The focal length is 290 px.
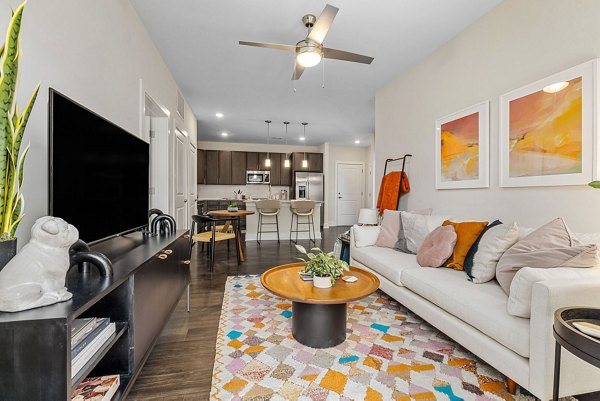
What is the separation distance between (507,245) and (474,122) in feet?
4.50

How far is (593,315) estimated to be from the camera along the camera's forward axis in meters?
1.17

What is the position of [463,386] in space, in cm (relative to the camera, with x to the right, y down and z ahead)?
(87, 99, 153)

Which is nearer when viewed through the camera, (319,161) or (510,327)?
(510,327)

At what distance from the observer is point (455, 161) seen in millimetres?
3033

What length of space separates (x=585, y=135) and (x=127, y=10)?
356 cm

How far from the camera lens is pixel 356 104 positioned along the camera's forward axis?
5.20m

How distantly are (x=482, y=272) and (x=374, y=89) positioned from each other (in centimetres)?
337

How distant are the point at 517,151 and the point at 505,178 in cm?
24

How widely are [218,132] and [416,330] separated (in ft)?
21.5

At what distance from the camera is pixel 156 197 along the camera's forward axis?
3.64 m

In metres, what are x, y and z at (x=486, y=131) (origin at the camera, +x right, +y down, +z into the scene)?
(1.71, -0.63, 2.65)

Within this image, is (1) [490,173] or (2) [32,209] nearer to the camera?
(2) [32,209]

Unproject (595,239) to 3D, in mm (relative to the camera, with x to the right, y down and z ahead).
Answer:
(1736, 229, 1697)

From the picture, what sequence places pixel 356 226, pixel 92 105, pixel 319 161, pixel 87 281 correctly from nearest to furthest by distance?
pixel 87 281, pixel 92 105, pixel 356 226, pixel 319 161

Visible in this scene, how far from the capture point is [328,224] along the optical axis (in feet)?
29.4

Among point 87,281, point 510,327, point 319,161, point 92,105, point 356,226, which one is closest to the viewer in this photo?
point 87,281

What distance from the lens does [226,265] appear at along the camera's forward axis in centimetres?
411

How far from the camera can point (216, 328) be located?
87.3 inches

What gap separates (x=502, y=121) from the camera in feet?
8.14

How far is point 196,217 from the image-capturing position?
4.05 meters

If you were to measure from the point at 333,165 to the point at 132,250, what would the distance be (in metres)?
7.66

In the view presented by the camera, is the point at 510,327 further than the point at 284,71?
No
